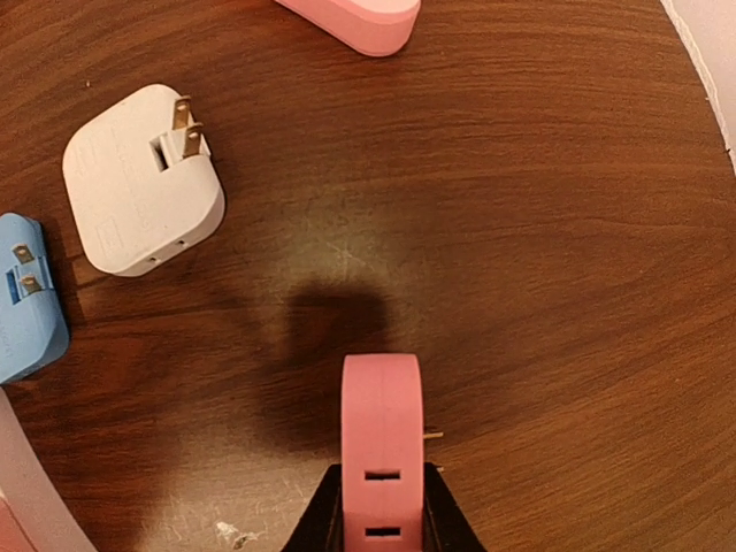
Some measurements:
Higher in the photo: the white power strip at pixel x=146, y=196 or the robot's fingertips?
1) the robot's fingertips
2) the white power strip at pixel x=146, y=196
2

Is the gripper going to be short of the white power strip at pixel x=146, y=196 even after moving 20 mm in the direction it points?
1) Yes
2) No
1

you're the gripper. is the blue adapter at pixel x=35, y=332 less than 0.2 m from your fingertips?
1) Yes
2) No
1

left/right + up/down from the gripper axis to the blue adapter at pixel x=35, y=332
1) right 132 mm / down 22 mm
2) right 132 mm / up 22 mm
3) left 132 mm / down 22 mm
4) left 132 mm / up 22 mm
4

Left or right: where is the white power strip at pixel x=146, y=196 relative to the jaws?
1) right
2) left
2

